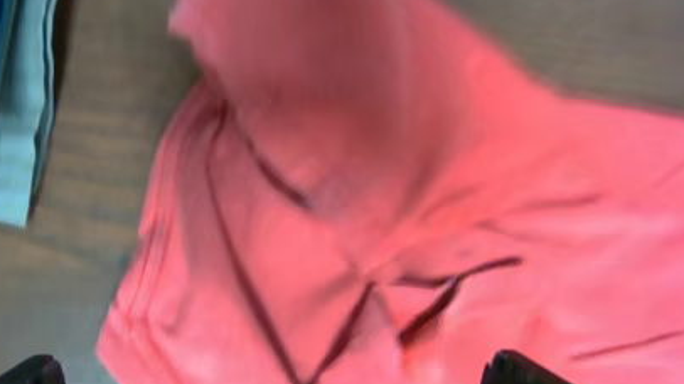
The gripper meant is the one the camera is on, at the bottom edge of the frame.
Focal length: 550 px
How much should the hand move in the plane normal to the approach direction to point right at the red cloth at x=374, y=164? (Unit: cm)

4.4 centimeters to the right and 2.3 centimeters down.

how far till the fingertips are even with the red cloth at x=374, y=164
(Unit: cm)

Around 14.7 centimeters.

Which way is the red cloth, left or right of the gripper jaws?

Right.

